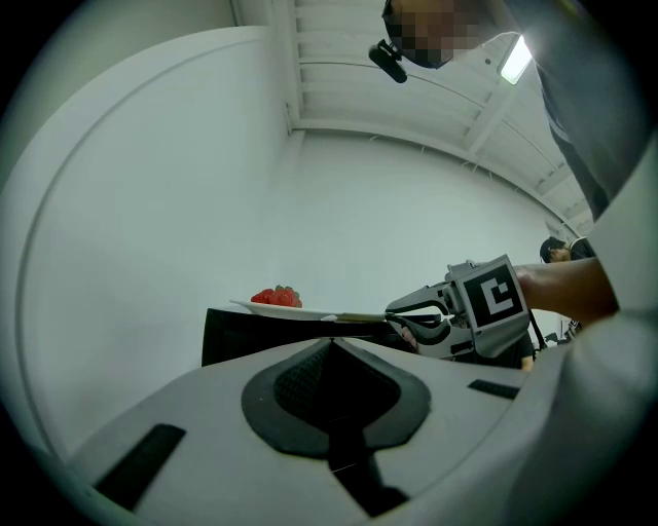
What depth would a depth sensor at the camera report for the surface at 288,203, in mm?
around 1067 millimetres
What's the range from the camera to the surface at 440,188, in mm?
around 1209 millimetres
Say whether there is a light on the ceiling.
Yes, there is.
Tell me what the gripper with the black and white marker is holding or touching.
It appears to be touching the edge of a pale plate or the dark surface beneath it.
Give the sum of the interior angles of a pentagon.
The interior angles of a pentagon add up to 540 degrees.
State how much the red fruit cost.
The photo can't show what the fruit cost, so I can't tell.
